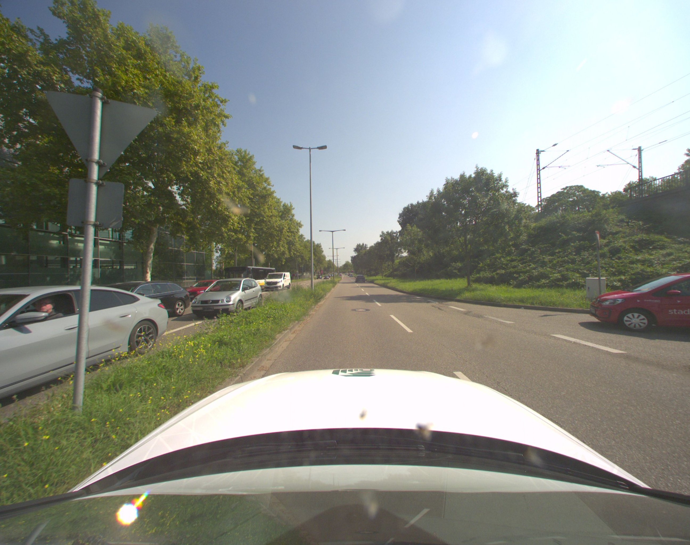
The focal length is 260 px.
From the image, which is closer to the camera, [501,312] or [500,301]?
[501,312]

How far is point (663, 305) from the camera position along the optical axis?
245 inches

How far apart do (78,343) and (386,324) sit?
6.47 meters

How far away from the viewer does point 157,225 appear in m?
19.0

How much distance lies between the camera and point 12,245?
72.7 feet

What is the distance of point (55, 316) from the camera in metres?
3.51

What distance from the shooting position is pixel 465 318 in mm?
8580

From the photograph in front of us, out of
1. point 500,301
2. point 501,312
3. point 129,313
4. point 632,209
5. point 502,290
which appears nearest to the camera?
point 129,313

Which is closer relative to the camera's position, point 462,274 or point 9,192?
point 9,192

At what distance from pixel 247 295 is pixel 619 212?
1066 inches

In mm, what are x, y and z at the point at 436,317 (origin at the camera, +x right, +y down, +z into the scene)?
(3044, 1598, 9069)

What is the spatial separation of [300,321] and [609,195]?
66.5m

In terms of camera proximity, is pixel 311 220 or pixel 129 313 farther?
pixel 311 220

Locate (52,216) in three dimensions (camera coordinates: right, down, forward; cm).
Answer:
(-1783, -321, 1548)

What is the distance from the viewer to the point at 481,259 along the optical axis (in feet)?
90.4

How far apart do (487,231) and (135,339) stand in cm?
1770

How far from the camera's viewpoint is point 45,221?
12731 millimetres

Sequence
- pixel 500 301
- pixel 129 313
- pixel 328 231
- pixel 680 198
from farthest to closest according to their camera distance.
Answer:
pixel 328 231, pixel 680 198, pixel 500 301, pixel 129 313

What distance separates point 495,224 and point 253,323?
16.7 meters

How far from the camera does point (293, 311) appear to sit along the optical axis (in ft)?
28.6

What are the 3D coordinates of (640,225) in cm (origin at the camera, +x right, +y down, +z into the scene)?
(1825, -283, 1621)

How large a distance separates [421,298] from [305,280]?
65243mm

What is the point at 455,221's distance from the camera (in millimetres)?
16978
